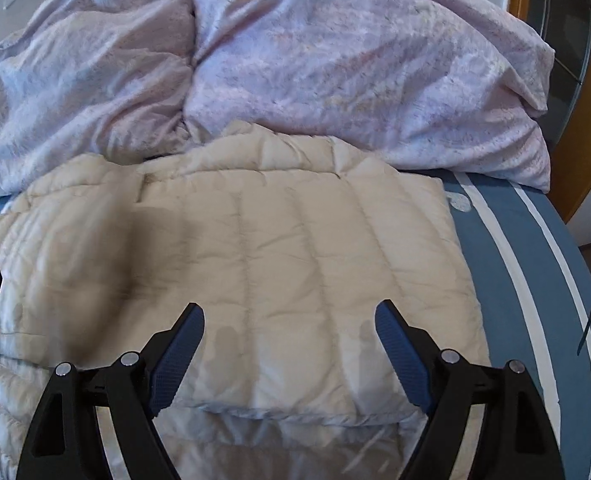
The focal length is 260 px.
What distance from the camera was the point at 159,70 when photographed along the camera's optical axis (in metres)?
0.24

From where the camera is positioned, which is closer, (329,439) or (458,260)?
(329,439)

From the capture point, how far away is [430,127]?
247 millimetres

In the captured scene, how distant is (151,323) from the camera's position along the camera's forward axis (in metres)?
0.14

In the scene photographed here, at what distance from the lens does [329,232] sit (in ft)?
0.59

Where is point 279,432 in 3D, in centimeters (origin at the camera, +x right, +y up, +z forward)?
(-0.8, -10.2, 11.0)

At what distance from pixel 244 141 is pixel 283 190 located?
0.245ft

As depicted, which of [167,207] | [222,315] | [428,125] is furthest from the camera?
[428,125]

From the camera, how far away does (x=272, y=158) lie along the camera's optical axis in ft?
0.80

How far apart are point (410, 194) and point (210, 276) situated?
166 millimetres

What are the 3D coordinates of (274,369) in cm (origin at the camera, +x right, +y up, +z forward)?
(-1.1, -6.8, 12.3)

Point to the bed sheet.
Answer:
(534, 258)

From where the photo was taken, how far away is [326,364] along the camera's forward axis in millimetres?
123

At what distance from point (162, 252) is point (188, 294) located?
0.144ft

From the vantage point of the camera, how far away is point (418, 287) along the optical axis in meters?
0.14

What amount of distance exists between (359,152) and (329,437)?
0.26 metres

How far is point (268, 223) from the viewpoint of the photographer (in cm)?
18.9

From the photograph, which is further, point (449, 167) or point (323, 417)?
point (449, 167)
